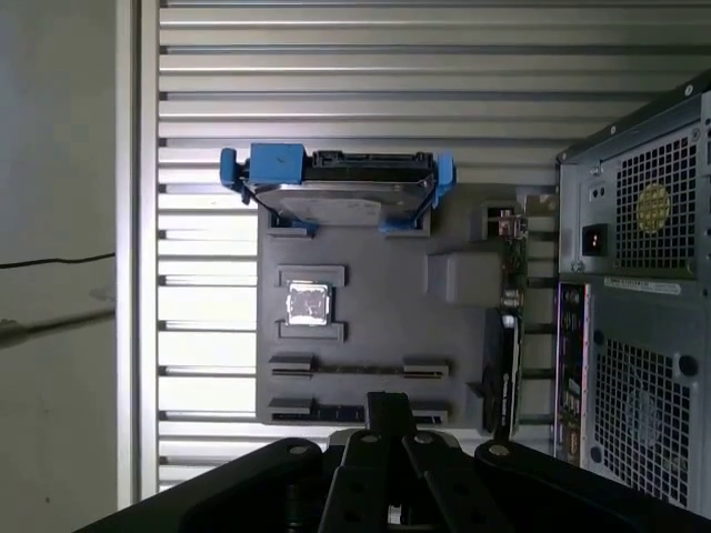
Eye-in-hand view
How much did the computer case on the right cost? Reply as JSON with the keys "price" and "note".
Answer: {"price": null, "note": "The photo doesn't show what the case cost, so I can't tell."}
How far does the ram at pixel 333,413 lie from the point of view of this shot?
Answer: roughly 36.1 cm
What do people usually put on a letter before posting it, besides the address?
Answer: A postage stamp
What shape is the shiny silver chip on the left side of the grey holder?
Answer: Roughly square
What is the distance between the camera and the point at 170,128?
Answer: roughly 37.5 cm
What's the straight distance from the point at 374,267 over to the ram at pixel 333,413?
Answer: roughly 12.5 cm
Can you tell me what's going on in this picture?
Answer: A black gripper is above a grey holder with computer parts on a slatted metal surface, next to a computer case.
